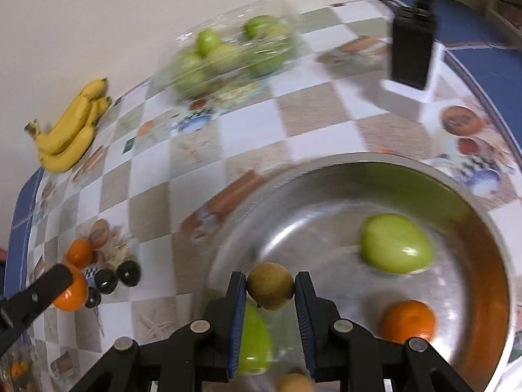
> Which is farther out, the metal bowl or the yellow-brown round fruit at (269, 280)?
metal bowl
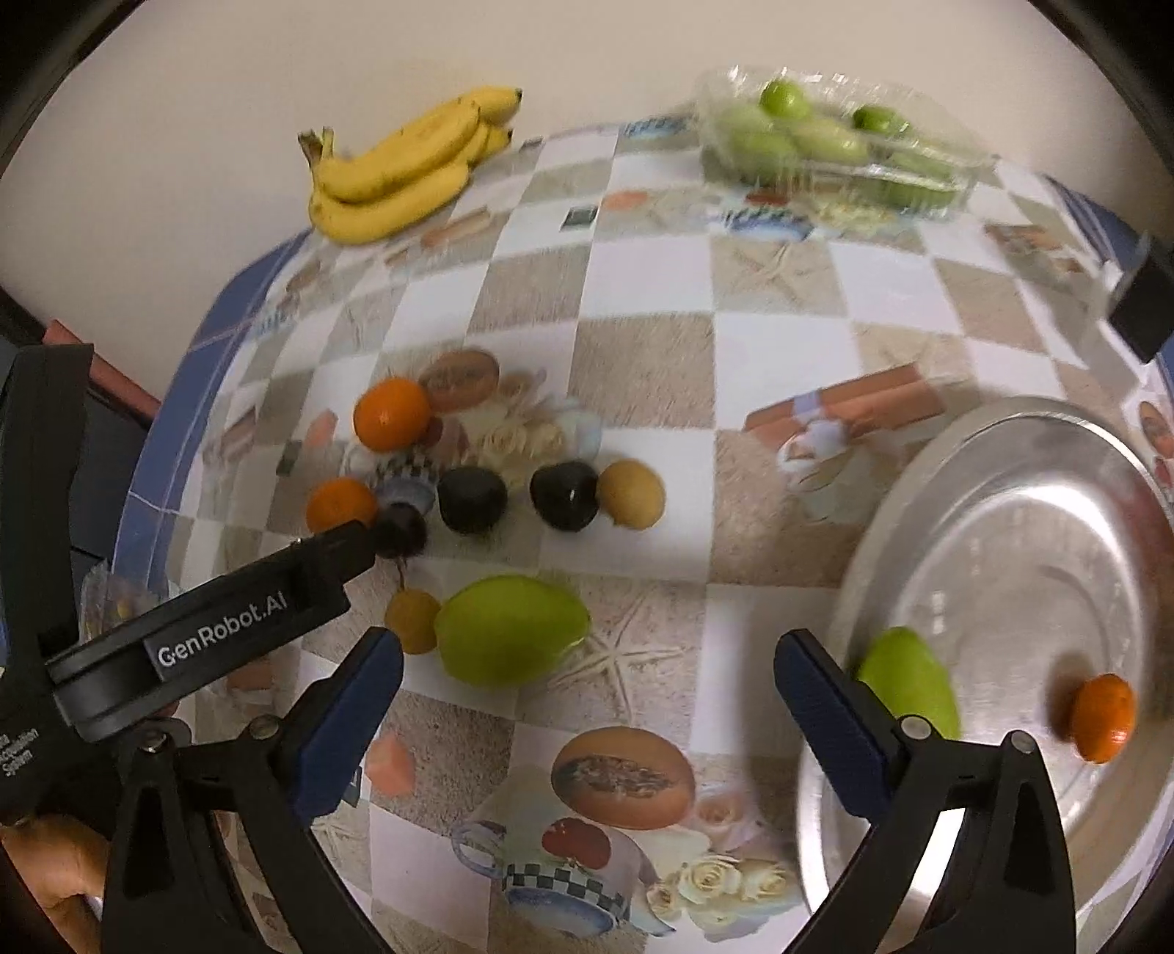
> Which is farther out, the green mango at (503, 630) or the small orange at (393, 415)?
small orange
